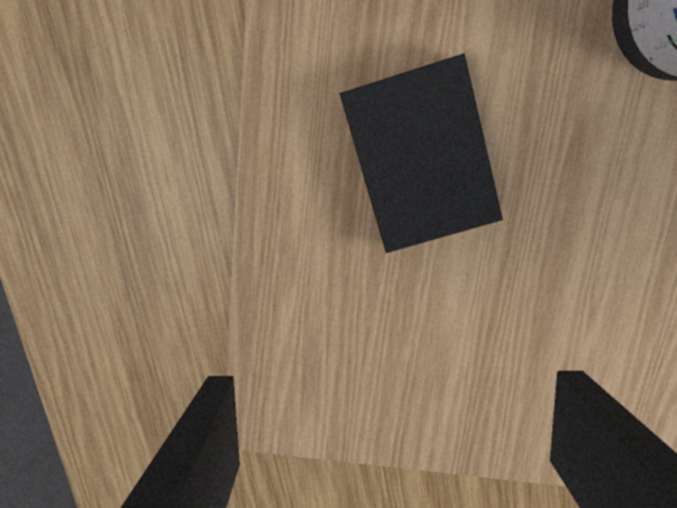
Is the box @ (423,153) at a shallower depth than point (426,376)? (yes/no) yes
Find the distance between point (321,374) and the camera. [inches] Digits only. 11
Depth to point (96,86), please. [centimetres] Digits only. 25
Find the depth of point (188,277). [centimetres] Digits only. 28
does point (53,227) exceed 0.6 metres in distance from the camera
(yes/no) no
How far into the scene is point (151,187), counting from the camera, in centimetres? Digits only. 27
